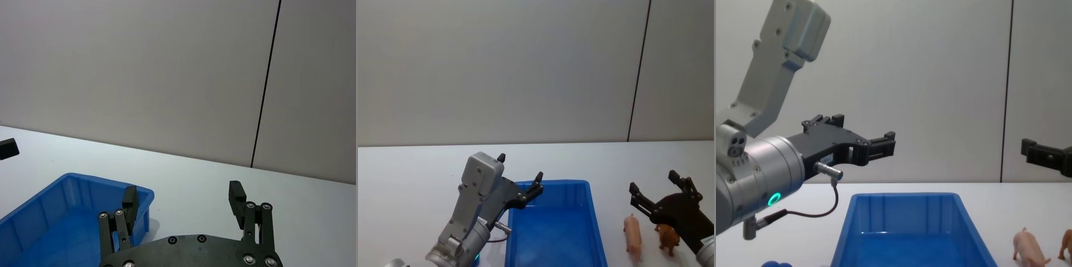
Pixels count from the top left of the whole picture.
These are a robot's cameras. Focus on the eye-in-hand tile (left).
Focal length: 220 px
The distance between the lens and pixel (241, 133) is 22 inches.
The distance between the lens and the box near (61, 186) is 15 inches.
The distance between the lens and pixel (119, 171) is 21 inches.
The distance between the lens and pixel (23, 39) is 24 inches.
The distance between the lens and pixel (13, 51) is 25 inches.
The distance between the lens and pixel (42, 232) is 14 inches.
